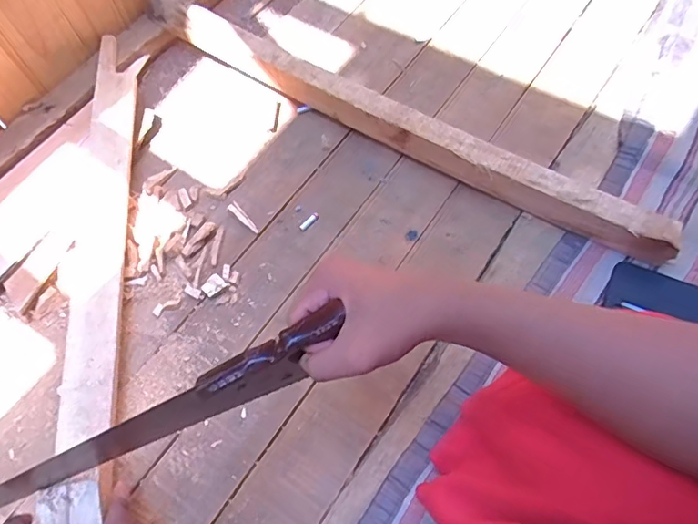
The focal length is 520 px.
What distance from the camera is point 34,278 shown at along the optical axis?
63.3 centimetres

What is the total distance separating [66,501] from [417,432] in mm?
337

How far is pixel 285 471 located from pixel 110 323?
0.255 metres

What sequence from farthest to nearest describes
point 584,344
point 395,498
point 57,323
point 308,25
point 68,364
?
point 308,25 → point 57,323 → point 68,364 → point 395,498 → point 584,344

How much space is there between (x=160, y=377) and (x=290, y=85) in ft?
1.387

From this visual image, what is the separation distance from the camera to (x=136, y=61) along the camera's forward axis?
0.793m

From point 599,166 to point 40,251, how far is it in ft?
2.330

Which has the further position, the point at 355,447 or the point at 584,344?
the point at 355,447

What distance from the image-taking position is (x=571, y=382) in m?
0.364

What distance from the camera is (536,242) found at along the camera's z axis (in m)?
0.632

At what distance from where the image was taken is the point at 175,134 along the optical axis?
75.6cm

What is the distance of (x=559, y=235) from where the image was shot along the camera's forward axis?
0.627 m

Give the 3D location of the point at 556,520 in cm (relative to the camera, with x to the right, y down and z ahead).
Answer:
(14.3, 17.8, 36.3)

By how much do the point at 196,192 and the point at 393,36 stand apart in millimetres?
398

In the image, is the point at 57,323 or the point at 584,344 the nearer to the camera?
the point at 584,344

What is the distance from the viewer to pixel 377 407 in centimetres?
56.9

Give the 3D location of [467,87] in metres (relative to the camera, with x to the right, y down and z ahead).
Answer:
(0.166, -0.244, 0.726)

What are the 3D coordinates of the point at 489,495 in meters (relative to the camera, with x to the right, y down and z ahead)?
(0.108, 0.179, 0.404)

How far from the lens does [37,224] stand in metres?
0.658

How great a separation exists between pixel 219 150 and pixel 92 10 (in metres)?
0.296

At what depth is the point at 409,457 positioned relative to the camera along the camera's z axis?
523 mm

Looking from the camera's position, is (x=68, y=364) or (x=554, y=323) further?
(x=68, y=364)

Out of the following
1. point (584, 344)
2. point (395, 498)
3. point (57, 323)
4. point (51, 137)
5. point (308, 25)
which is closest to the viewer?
point (584, 344)
